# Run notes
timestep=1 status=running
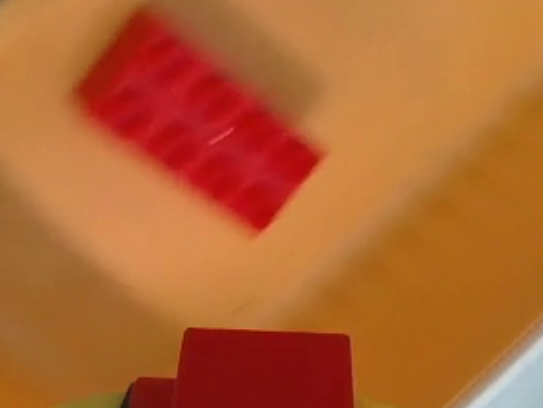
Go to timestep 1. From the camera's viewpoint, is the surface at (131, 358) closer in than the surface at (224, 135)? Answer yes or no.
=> no
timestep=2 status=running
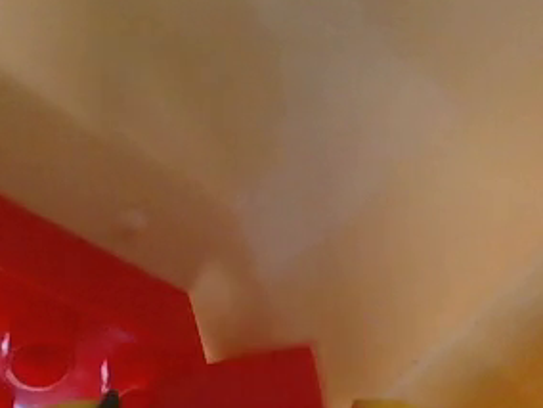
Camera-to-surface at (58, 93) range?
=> 0.106 meters or so.
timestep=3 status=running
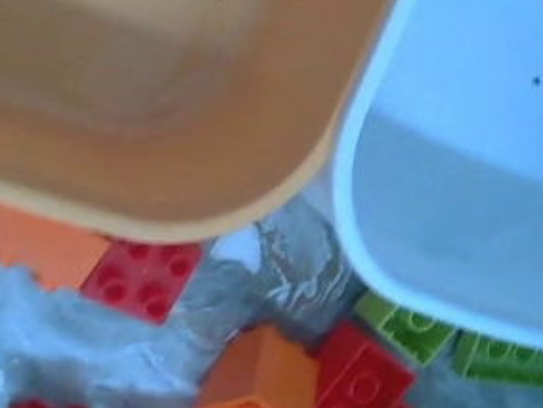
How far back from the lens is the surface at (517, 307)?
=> Around 0.277 meters.
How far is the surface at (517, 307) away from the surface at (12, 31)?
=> They're about 0.197 meters apart.
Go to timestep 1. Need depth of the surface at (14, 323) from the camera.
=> Looks like 0.213 meters.
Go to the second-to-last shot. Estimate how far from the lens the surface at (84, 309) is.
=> Roughly 0.104 meters.
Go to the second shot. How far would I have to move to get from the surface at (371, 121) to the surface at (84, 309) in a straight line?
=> Estimated: 0.053 meters.
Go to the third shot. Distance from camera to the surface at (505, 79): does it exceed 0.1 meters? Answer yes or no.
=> yes
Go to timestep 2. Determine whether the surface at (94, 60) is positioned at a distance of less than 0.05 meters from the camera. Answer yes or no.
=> no
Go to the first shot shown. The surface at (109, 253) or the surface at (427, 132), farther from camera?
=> The surface at (427, 132), I'd say.
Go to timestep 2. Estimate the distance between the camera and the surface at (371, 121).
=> Looks like 0.121 meters.
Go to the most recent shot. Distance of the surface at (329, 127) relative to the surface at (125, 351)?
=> Looks like 0.125 meters.
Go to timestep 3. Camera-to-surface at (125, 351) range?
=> 0.276 meters from the camera.
